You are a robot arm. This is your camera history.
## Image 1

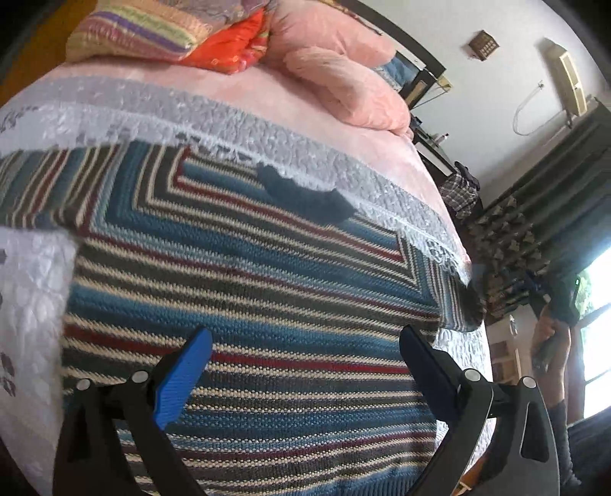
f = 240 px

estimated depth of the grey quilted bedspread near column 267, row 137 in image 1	45.8 centimetres.
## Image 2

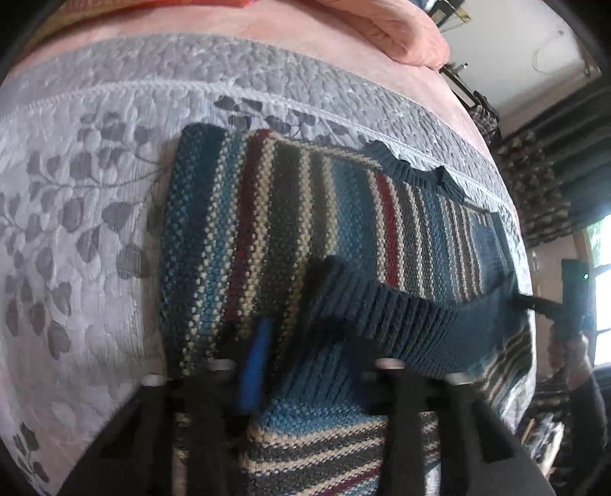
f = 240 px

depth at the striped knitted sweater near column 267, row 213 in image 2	13.2 centimetres.
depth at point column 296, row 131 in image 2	20.8 centimetres.
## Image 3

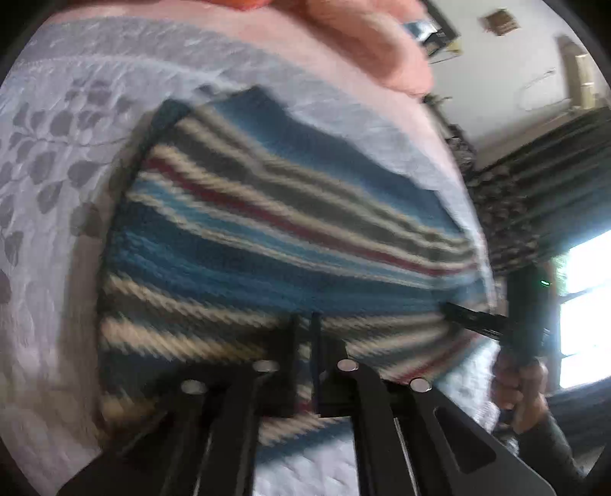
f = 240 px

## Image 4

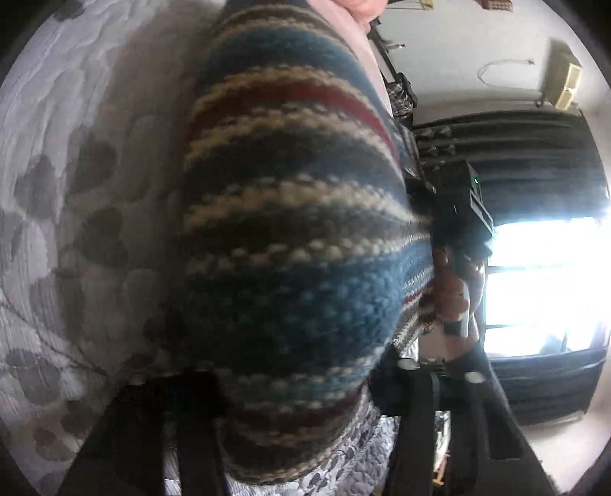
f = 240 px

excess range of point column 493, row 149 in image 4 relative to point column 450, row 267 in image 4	134.7 centimetres.
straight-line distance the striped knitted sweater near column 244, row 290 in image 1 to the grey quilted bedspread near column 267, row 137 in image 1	36.2 centimetres.
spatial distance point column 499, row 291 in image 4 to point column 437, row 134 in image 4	174.8 centimetres.
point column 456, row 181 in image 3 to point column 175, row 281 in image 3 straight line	93.5 centimetres.
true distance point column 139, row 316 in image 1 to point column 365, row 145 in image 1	76.9 centimetres.
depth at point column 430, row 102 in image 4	183.7 centimetres.
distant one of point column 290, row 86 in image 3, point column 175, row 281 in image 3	Point column 290, row 86 in image 3.
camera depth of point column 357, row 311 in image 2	12.5 centimetres.
